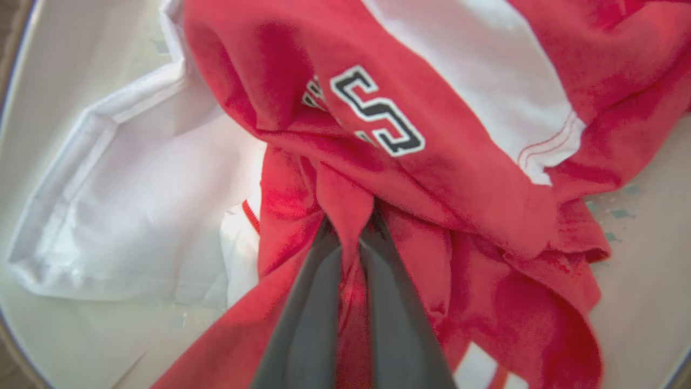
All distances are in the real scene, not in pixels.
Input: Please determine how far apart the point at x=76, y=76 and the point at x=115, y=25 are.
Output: The Euclidean distance from the point at x=76, y=76 to the point at x=115, y=25 measures 5.3 cm.
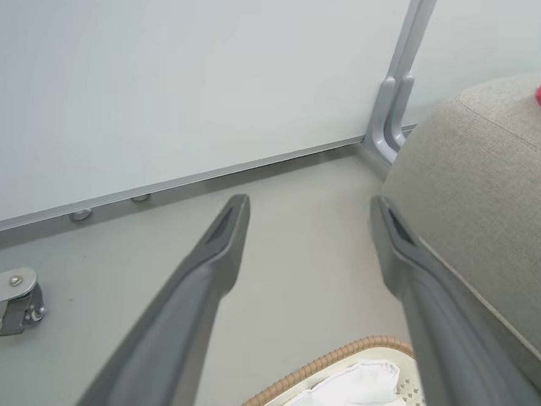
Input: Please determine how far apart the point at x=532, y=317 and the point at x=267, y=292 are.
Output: The Euclidean distance from the point at x=532, y=317 to the point at x=267, y=292 measures 38.1 cm.
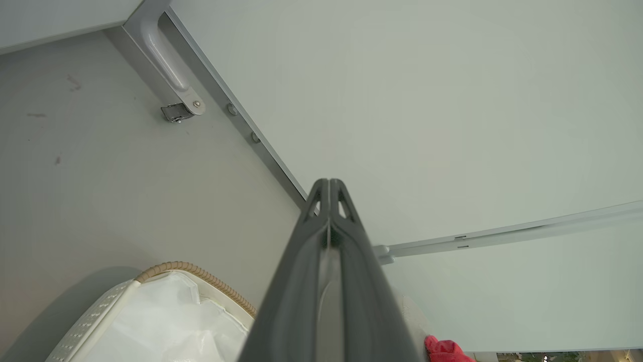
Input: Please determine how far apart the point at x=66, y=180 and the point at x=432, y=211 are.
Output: The Euclidean distance from the point at x=66, y=180 to the point at x=432, y=211 measures 83.8 cm.
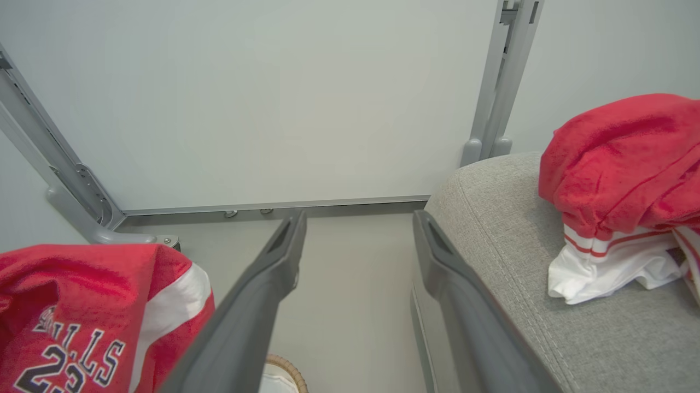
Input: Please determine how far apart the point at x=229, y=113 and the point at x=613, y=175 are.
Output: The Euclidean distance from the point at x=229, y=113 to the point at x=613, y=175 measures 60.8 cm.
